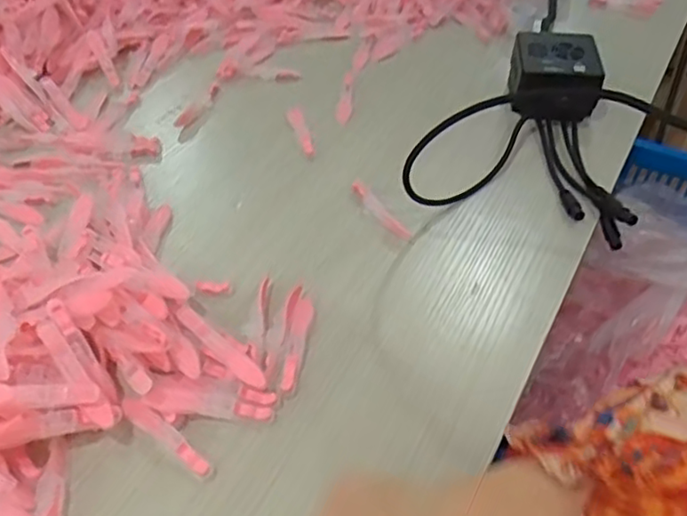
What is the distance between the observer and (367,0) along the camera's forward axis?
0.752m

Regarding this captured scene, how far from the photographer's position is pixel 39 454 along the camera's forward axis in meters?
0.368

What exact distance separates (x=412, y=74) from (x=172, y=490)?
0.482m

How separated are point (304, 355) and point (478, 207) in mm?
195

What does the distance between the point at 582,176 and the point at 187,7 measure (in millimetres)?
489

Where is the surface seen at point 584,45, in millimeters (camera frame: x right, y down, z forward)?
(227, -200, 595)

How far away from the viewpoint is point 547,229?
0.494m

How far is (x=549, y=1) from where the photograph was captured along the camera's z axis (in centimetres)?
76.8

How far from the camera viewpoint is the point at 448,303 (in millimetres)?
450

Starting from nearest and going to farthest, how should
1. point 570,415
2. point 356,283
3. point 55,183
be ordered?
1. point 356,283
2. point 55,183
3. point 570,415

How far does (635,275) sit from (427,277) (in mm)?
623

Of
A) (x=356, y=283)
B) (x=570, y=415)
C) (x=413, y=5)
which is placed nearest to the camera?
(x=356, y=283)

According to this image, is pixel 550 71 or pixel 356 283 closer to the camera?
pixel 356 283

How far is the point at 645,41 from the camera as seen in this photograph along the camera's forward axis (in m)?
0.933

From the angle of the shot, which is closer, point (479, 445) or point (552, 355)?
point (479, 445)

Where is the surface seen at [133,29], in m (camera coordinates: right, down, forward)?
(-0.230, -0.250, 0.691)

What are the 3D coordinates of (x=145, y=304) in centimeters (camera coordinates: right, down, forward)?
(-12.9, 3.1, 41.2)

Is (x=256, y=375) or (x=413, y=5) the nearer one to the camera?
(x=256, y=375)

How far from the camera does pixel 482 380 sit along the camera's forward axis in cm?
40.9

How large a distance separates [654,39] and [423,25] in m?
0.425

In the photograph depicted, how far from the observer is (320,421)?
38.4 centimetres

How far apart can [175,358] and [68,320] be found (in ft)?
0.230

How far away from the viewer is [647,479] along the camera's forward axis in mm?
279
